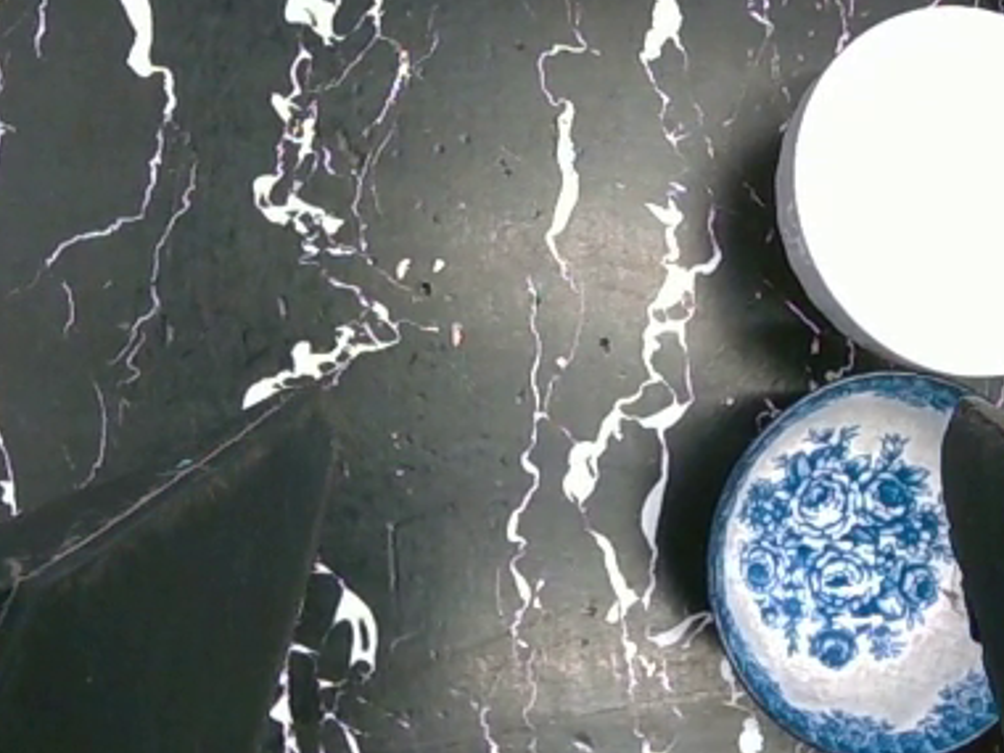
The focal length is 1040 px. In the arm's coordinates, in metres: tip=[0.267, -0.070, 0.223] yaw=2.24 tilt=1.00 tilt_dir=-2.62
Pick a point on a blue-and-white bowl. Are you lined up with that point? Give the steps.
Blue-and-white bowl: at (836, 585)
Spot straight below the gripper: (504, 398)
Gap right in the picture ≈ 0.114 m
Gap up in the picture ≈ -0.065 m
Picture right, in the arm's axes = (cos(yaw), sin(yaw)) = (cos(2.24), sin(2.24)) = (-0.620, 0.784)
Picture up, in the arm's axes = (-sin(yaw), cos(yaw)) = (-0.784, -0.620)
Move = gap right × picture right + gap up × picture up = 0.114 × (-0.620, 0.784) + (-0.065) × (-0.784, -0.620) = (-0.020, 0.130) m
Target = tip + move = (0.267, -0.070) + (-0.020, 0.130) = (0.247, 0.060) m
Length of the move = √((-0.020)² + 0.130²) = 0.132 m
Lined up (within 0.02 m)? 0.132 ≥ 0.02, so no
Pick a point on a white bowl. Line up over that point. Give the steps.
White bowl: at (960, 204)
Spot straight below the gripper: (504, 398)
Gap right in the picture ≈ 0.135 m
Gap up in the picture ≈ 0.061 m
Picture right, in the arm's axes = (cos(yaw), sin(yaw)) = (cos(2.24), sin(2.24)) = (-0.620, 0.784)
Picture up, in the arm's axes = (-sin(yaw), cos(yaw)) = (-0.784, -0.620)
Move = gap right × picture right + gap up × picture up = 0.135 × (-0.620, 0.784) + 0.061 × (-0.784, -0.620) = (-0.132, 0.068) m
Target = tip + move = (0.267, -0.070) + (-0.132, 0.068) = (0.135, -0.002) m
Length of the move = √((-0.132)² + 0.068²) = 0.148 m
Lined up before the move (within 0.02 m)? 0.148 ≥ 0.02, so no
